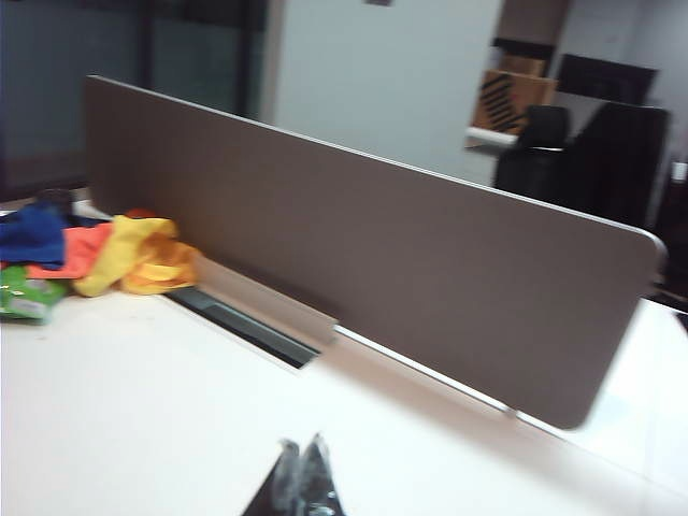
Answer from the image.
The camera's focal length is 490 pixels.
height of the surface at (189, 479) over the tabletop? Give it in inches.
0.0
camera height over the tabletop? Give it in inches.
20.4
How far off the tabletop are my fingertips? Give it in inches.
17.5
